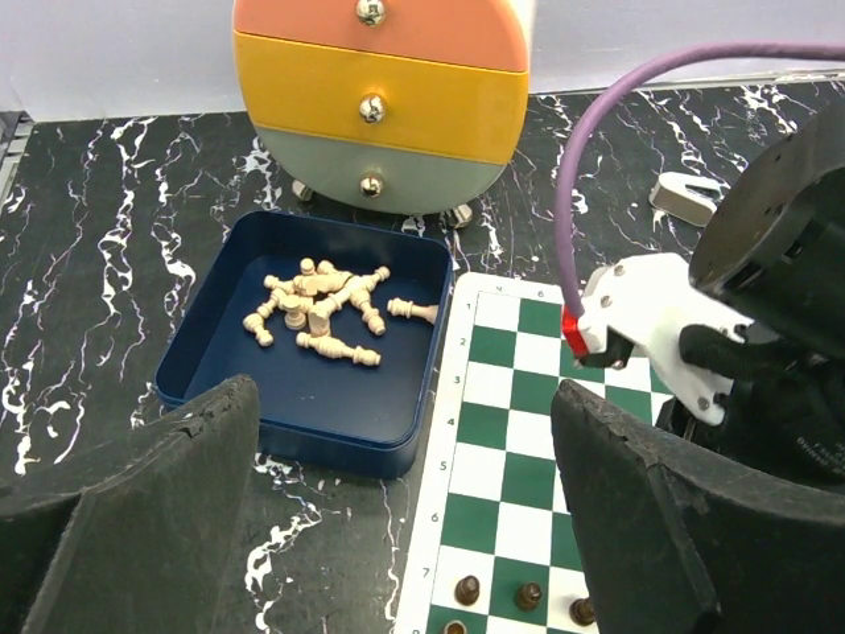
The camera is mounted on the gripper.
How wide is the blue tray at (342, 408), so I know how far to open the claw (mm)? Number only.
192
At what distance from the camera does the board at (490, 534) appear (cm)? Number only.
38.6
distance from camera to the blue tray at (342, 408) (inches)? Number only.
17.1
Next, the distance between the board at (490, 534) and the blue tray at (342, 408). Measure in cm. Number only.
14.0
